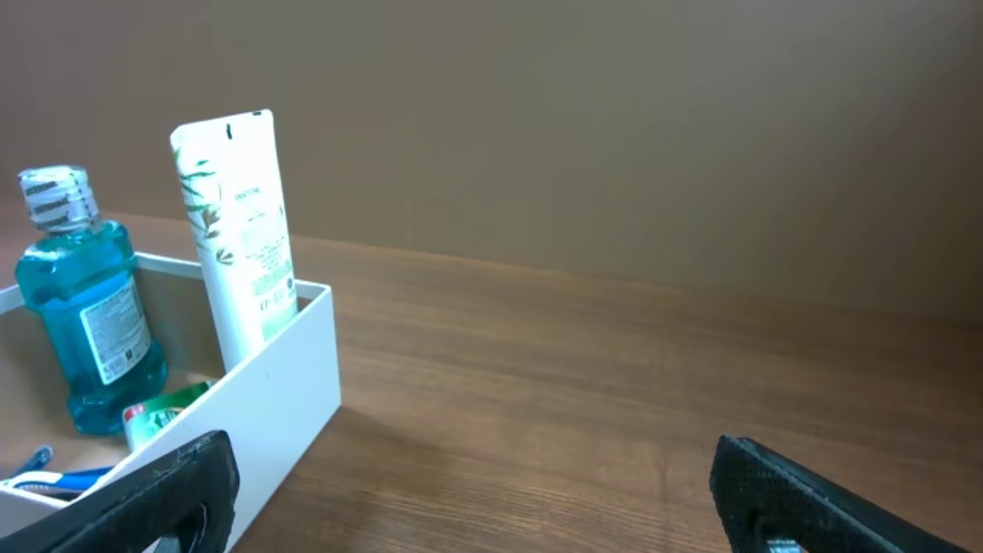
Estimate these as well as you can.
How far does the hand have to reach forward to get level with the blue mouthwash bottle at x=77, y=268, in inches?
7.6
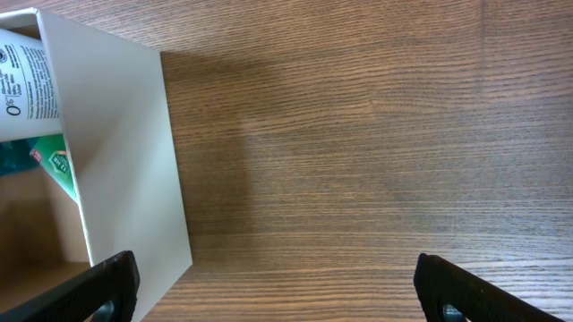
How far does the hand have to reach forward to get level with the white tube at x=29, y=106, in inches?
2.7
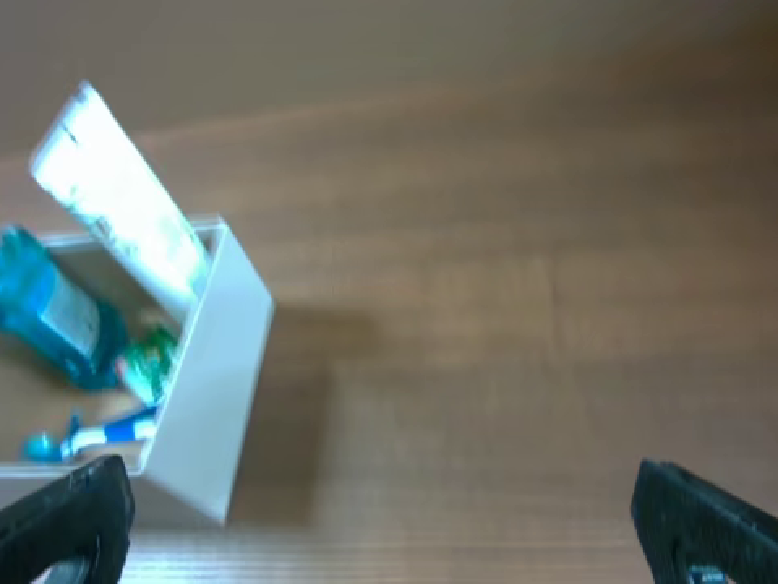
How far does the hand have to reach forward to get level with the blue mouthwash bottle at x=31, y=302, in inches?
9.9
